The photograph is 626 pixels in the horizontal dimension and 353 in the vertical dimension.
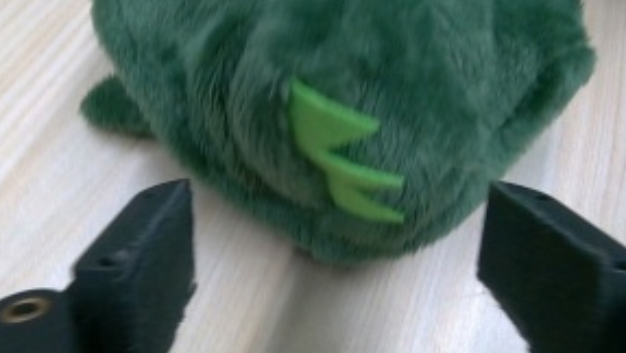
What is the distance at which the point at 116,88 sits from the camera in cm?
16.9

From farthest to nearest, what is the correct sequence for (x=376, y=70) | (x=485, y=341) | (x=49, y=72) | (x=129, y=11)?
(x=49, y=72), (x=485, y=341), (x=129, y=11), (x=376, y=70)

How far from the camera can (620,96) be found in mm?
213

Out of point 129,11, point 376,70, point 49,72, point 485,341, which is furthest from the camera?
point 49,72

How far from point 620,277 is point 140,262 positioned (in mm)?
69

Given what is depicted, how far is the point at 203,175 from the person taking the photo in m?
0.145

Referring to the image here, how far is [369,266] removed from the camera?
0.162 metres

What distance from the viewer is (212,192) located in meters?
0.166

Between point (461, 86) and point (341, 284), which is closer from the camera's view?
point (461, 86)

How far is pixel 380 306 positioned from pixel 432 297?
0.061 ft

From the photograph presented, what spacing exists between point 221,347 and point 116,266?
0.086 m

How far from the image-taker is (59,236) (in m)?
0.151

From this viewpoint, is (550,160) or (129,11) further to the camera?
(550,160)

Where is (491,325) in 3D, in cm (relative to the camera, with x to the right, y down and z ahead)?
(5.9, 5.0, 15.8)

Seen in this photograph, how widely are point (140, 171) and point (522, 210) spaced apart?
0.127 m

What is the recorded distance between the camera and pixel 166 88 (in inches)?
5.32

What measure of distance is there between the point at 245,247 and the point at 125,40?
0.075 meters

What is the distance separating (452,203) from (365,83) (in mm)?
44

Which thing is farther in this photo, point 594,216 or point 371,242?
point 594,216

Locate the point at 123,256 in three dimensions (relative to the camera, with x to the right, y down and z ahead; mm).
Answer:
(-28, 12, 69)

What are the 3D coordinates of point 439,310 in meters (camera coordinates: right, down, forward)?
(0.042, 0.045, 0.158)

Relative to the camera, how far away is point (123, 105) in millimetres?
168

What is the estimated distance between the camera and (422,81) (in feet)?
0.378
